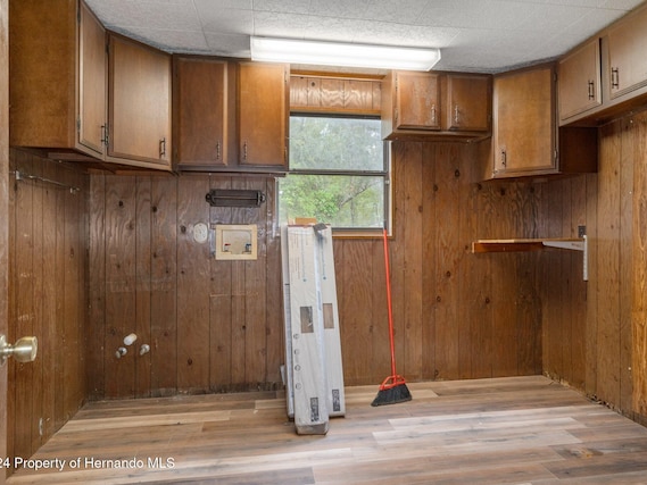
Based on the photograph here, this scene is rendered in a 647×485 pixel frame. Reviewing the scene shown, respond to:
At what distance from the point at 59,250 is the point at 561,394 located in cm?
364

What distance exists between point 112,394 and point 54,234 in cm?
129

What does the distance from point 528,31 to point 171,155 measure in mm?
2429

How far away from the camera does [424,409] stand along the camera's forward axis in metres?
2.79

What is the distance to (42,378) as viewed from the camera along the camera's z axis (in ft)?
7.68

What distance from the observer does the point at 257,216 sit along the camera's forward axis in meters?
3.17

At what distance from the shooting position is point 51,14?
207 centimetres

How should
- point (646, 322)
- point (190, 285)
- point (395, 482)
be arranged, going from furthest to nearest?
point (190, 285), point (646, 322), point (395, 482)

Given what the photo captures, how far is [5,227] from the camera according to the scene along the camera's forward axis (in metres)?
0.96

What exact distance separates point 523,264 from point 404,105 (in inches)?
67.2

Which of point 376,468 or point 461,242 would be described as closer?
point 376,468

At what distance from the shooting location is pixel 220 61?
2813 mm

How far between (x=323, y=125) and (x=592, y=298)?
7.99 feet

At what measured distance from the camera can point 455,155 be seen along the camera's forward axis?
337 centimetres

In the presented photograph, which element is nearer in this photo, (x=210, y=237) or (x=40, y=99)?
(x=40, y=99)

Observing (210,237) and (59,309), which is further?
(210,237)

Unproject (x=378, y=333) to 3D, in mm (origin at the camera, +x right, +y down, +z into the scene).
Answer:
(446, 741, 3274)

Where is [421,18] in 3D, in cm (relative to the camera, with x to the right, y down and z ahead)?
(57, -130, 232)

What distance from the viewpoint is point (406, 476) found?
200 cm

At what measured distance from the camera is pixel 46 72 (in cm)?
207

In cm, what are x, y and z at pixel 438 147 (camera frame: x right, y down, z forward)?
(96, -80, 335)

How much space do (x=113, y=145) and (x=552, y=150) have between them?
2.91 m

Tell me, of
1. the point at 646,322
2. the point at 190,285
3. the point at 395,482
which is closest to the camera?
the point at 395,482
